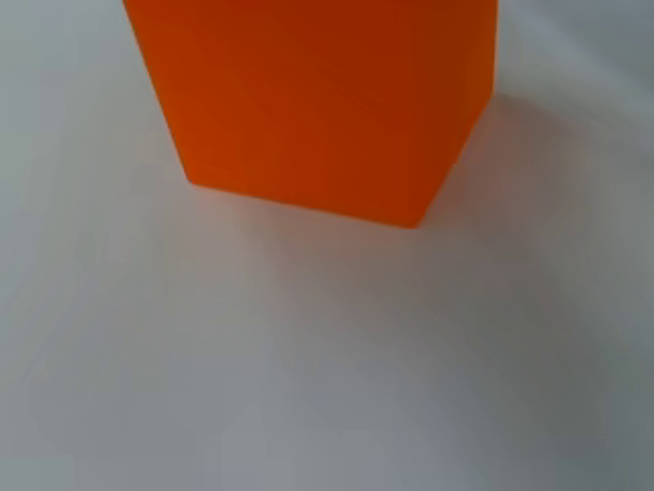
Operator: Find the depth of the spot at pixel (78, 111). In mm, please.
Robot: 441 millimetres or so.
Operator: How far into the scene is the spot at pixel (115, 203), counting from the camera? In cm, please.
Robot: 35.5 centimetres or so.
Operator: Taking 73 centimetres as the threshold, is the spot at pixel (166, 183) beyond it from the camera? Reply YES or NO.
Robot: NO
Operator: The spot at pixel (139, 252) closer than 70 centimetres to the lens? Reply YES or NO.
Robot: YES
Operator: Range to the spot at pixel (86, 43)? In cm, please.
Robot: It's roughly 52.4 centimetres from the lens.
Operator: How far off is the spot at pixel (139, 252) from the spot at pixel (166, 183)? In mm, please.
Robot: ~59 millimetres
